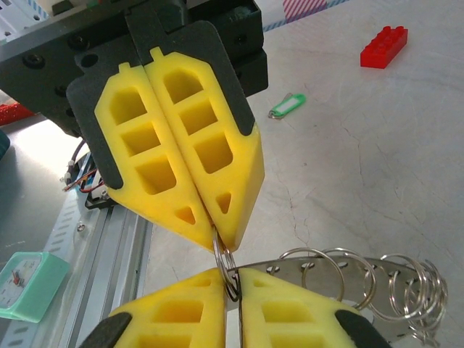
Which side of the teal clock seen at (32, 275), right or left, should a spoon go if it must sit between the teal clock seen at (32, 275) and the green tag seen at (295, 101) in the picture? Right
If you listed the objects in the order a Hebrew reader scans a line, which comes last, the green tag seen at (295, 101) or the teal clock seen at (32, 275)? The teal clock
